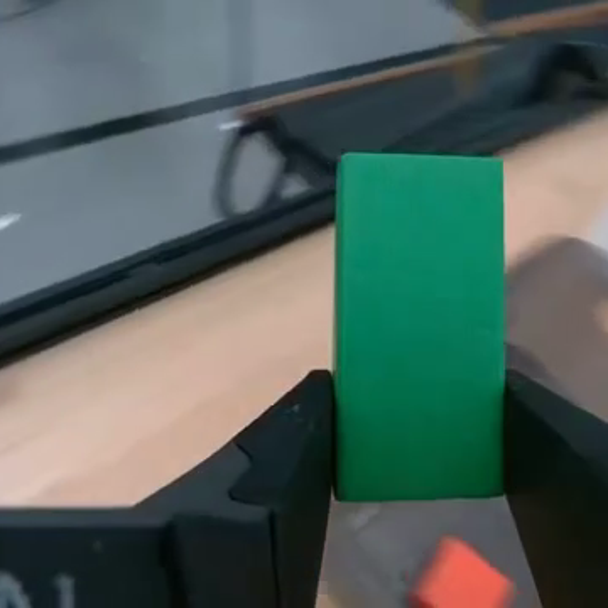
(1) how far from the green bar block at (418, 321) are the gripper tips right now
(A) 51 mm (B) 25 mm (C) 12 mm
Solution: B
